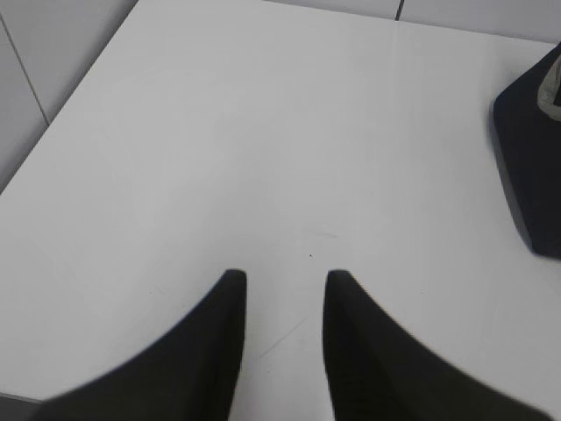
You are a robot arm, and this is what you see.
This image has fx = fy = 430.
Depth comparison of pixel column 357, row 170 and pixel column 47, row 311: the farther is pixel column 357, row 170.
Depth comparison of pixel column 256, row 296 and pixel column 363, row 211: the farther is pixel column 363, row 211.
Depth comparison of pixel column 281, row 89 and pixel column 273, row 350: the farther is pixel column 281, row 89.
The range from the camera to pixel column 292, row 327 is 0.36 m.
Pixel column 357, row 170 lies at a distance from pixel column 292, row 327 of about 0.20 m.
